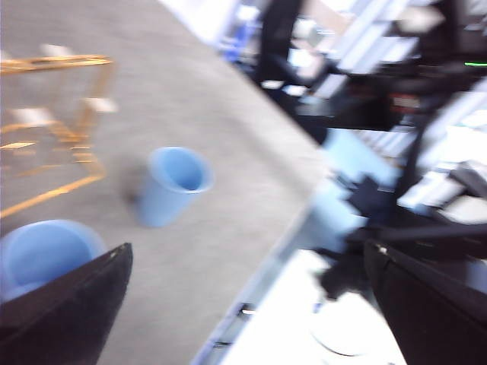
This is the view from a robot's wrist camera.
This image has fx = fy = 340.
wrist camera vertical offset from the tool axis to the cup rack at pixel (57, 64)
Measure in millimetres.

Up by 61 millimeters.

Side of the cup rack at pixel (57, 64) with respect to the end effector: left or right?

Left.

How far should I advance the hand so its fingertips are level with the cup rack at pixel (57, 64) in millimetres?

Approx. 286 millimeters.

